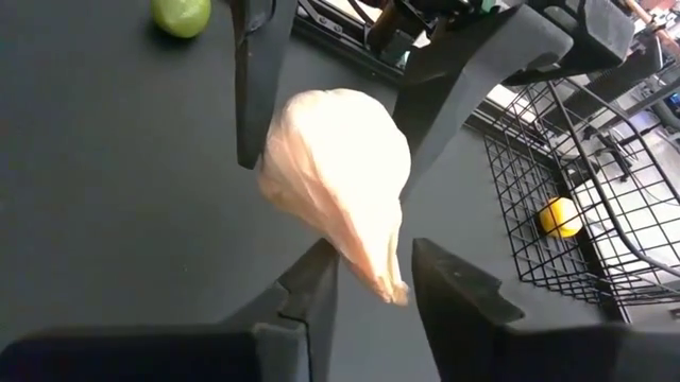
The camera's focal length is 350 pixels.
Depth reading at point 458,30?
Answer: 12.5 cm
Between point 548,212 and point 244,80, which is nearer the lens?
Answer: point 244,80
What's the depth of point 164,52 in this frame?
Answer: 28.8 cm
How far away does point 204,257 sit from the point where this was shot?
Answer: 22.5 cm
How far into the scene is point 54,85, counting from the camera?
Answer: 22.8 cm
Need depth of point 223,62 from the camera.
Answer: 31.6 cm
